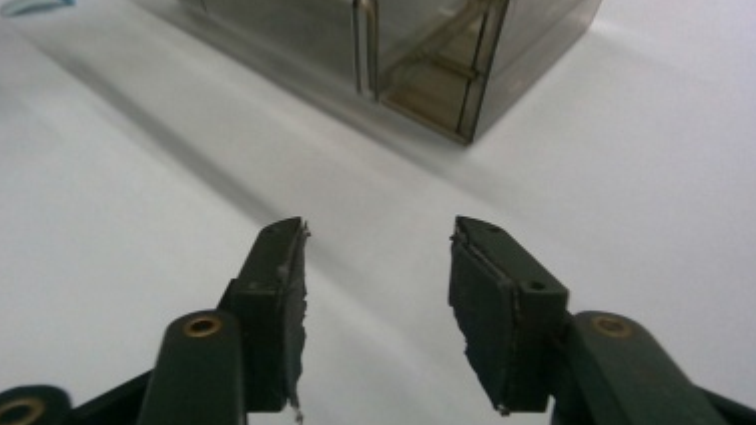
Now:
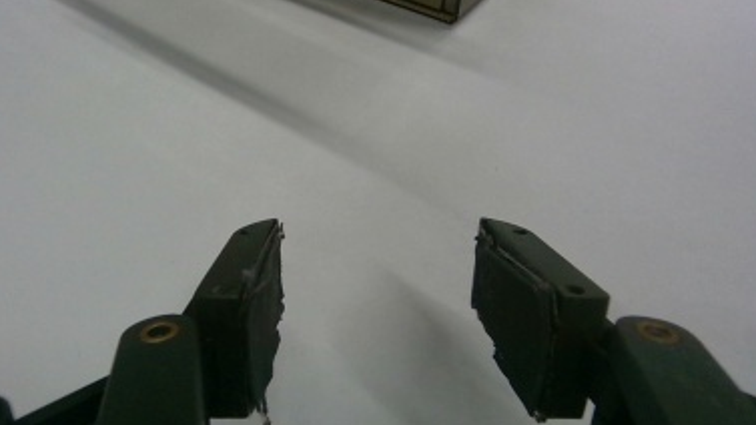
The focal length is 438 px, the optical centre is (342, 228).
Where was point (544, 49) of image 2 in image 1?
[557, 181]
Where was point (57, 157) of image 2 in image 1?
[72, 268]
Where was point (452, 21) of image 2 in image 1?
[466, 142]
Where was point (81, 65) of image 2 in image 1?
[103, 163]
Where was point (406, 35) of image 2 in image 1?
[420, 153]
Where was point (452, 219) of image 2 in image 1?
[454, 377]
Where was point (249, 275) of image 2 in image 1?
on the gripper
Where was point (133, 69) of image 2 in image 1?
[152, 171]
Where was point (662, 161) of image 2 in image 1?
[670, 325]
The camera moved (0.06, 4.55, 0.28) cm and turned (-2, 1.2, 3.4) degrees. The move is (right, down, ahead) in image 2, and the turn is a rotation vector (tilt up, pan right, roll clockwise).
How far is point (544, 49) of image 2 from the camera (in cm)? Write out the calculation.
Match in image 1: (557, 181)
Lens distortion: small
Without the rotation = (557, 181) rotated by (2, -1.2, -3.4) degrees = (543, 154)
Parallax in y = 154 - 49 = 105 px
Pixels from centre = 154 - 228 = -74 px
Depth = (focal length * move down - pixels from centre * move ahead) / parallax = (438 * 4.55 - (-74) * 0.28) / 105 = (1992.9 - (-20.72)) / 105 = 2013.62 / 105 = 19.2 cm
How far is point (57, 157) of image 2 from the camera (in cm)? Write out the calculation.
Match in image 1: (72, 268)
Lens distortion: small
Without the rotation = (72, 268) rotated by (2, -1.2, -3.4) degrees = (63, 269)
Parallax in y = 269 - 157 = 112 px
Pixels from centre = 269 - 228 = 41 px
Depth = (focal length * move down - pixels from centre * move ahead) / parallax = (438 * 4.55 - 41 * 0.28) / 112 = (1992.9 - 11.48) / 112 = 1981.42 / 112 = 17.7 cm
